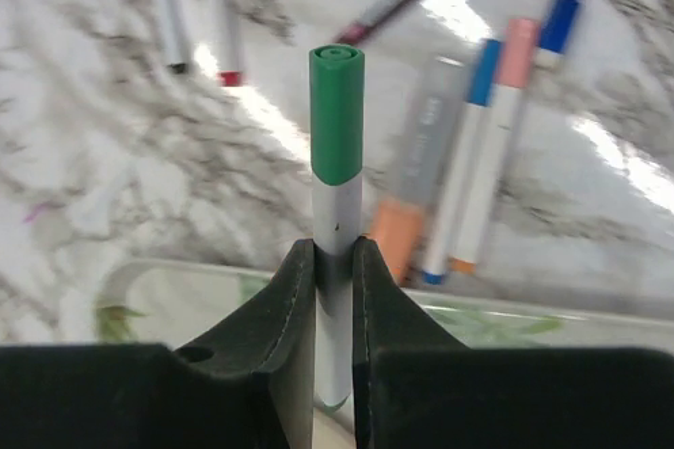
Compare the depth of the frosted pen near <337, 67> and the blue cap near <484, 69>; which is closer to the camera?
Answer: The frosted pen.
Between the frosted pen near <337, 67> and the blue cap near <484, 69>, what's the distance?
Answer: 14.8 centimetres.
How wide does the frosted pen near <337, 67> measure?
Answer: 1.2 centimetres.
